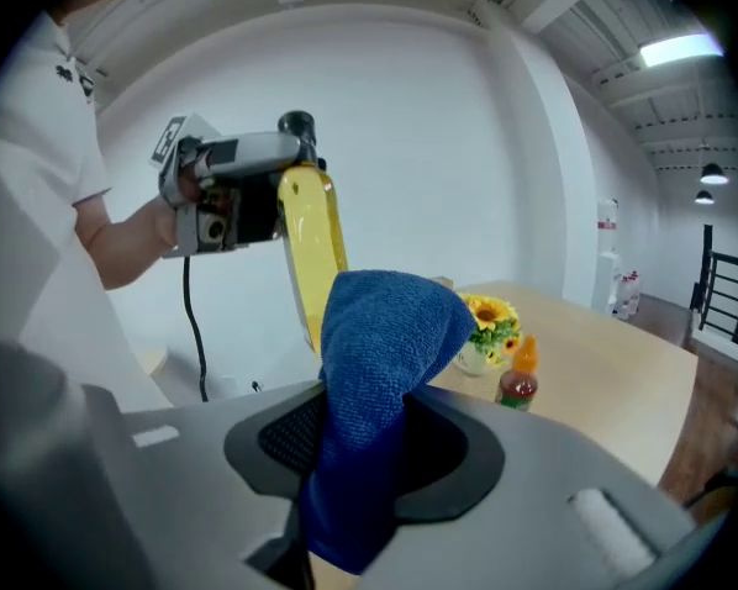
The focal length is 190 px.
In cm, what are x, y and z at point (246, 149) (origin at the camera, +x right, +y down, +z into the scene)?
(-8.7, -10.3, 9.7)

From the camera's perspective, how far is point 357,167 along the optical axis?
74.5 centimetres

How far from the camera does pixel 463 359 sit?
1.228 feet

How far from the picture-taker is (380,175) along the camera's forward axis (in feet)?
2.526

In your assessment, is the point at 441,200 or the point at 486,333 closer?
the point at 486,333

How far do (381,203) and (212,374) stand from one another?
1.421 metres

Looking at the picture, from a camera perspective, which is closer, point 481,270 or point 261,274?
point 261,274

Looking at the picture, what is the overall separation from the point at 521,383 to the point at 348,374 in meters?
0.255

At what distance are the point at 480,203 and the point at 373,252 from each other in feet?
2.148

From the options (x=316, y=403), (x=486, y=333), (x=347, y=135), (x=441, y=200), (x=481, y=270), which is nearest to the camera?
(x=316, y=403)

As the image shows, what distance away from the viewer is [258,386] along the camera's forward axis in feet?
3.229

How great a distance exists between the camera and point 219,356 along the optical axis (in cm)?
89.8

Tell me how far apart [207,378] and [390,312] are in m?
1.462

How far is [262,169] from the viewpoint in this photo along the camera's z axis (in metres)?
0.109

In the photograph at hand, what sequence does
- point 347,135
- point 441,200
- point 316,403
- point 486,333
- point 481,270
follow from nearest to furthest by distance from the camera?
1. point 316,403
2. point 486,333
3. point 347,135
4. point 441,200
5. point 481,270

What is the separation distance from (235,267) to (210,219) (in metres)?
0.821

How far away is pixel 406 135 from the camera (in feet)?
2.381

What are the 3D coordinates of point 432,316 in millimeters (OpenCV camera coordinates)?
(35, 12, 99)

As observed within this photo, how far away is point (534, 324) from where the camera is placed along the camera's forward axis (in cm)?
50.2

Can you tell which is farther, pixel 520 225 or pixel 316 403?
pixel 520 225

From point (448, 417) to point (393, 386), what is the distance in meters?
0.029

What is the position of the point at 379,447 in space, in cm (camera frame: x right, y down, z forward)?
(0.6, 7.6, 7.8)

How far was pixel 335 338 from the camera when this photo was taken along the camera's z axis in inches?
3.94
